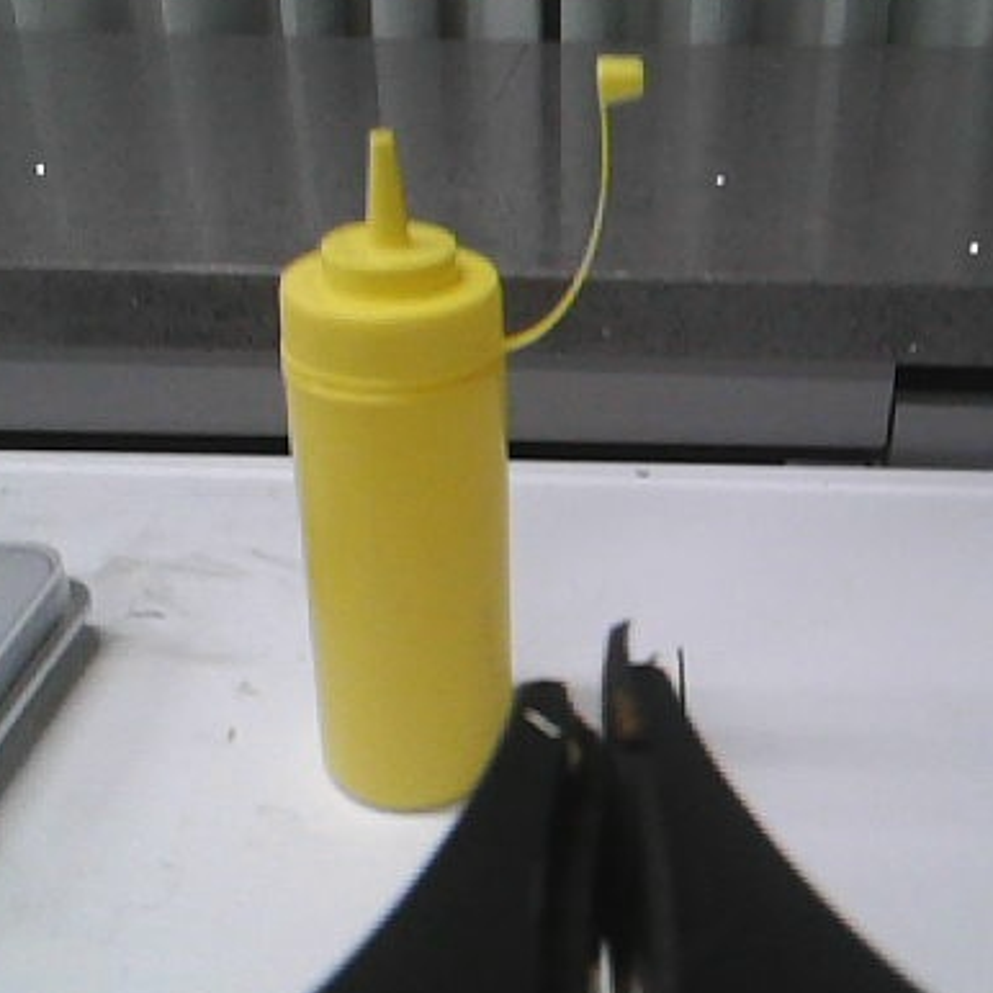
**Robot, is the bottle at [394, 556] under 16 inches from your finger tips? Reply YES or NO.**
YES

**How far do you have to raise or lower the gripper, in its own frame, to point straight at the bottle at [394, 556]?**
down by 3.5 inches

